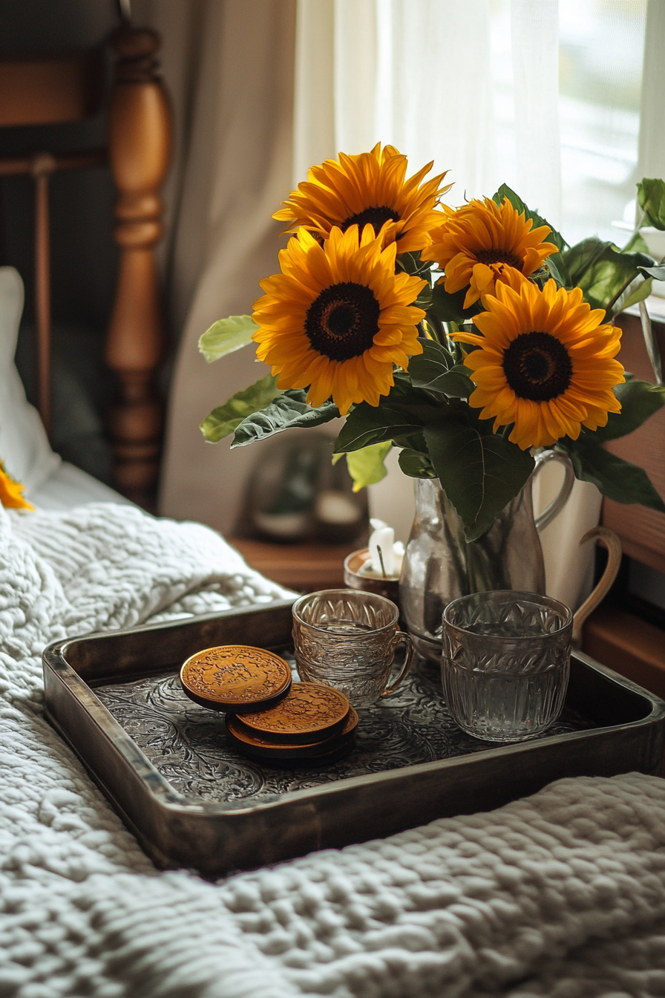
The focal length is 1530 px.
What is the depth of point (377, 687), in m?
1.111
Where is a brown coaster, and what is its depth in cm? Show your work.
Location: (286, 748)
Edge pixels: (231, 743), (354, 739)
Span in pixels = sqrt((354 - 231)^2 + (743 - 739)^2) = 123 px
Real span ≈ 8.3 cm
Depth = focal length * real span / span in pixels = 1530 * 8.3 / 123 = 103.2 cm
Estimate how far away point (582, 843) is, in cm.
93.7
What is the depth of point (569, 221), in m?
1.425
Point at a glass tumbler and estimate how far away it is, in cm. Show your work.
Location: (507, 664)
Edge pixels: (499, 739), (510, 589)
Span in pixels = sqrt((510 - 499)^2 + (739 - 589)^2) = 150 px
Real span ≈ 10.3 cm
Depth = focal length * real span / span in pixels = 1530 * 10.3 / 150 = 105.1 cm
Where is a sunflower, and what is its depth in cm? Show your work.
Location: (338, 316)
Edge pixels: (340, 411), (348, 229)
Span in pixels = sqrt((348 - 340)^2 + (411 - 229)^2) = 182 px
Real span ≈ 11.8 cm
Depth = focal length * real span / span in pixels = 1530 * 11.8 / 182 = 99.2 cm
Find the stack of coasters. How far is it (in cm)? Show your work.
Location: (270, 707)
Edge pixels: (185, 663), (352, 746)
Span in pixels = sqrt((352 - 185)^2 + (746 - 663)^2) = 186 px
Real span ≈ 13.0 cm
Depth = focal length * real span / span in pixels = 1530 * 13.0 / 186 = 106.9 cm
